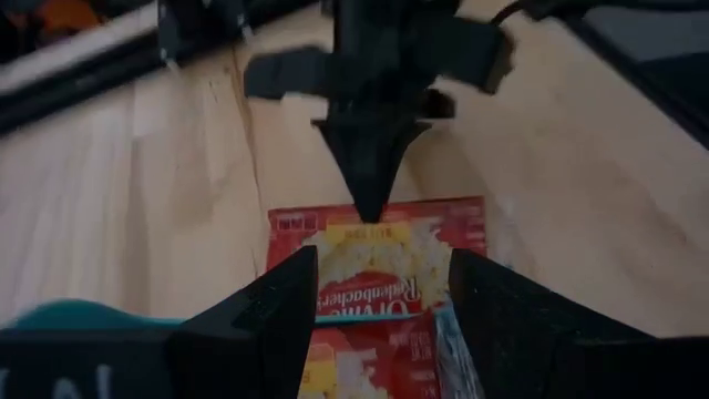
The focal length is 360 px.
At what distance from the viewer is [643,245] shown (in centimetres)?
23.5

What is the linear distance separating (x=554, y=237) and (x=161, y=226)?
33.6 centimetres

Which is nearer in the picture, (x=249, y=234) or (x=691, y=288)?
(x=691, y=288)

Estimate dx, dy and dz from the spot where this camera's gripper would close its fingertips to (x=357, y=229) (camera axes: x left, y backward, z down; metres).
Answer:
(0.010, -0.156, 0.001)

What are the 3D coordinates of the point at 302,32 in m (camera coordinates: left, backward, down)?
(0.067, -0.442, -0.211)

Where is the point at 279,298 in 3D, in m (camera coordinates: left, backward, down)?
(0.015, -0.071, 0.019)

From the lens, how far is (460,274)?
9.6cm

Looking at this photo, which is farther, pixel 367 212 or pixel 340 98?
pixel 367 212

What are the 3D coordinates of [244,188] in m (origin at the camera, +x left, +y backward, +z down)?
(0.106, -0.338, -0.013)

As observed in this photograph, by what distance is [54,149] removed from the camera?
1.448 ft

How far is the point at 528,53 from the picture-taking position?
34.1 centimetres

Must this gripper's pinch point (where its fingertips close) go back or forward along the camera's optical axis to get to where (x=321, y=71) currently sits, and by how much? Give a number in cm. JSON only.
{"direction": "forward", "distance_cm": 5.9}

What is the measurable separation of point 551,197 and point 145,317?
0.328m

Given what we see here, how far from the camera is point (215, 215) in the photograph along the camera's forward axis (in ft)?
1.083

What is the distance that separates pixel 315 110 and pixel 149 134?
7.99 inches

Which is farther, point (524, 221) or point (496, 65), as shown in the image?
point (524, 221)

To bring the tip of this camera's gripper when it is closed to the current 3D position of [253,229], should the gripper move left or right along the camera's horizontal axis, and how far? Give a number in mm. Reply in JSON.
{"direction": "left", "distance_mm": 100}

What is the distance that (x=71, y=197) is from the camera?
1.273 feet

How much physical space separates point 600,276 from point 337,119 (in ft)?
0.649

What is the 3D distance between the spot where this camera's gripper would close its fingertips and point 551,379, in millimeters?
55

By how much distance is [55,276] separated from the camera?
337mm

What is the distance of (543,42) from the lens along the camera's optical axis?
34.4cm

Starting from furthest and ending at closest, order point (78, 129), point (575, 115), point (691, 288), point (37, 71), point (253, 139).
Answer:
point (37, 71), point (78, 129), point (253, 139), point (575, 115), point (691, 288)

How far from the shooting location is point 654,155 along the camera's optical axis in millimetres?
264

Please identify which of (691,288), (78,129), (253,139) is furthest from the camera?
(78,129)

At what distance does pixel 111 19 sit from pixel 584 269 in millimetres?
2888

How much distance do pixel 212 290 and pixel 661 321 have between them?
1.017 feet
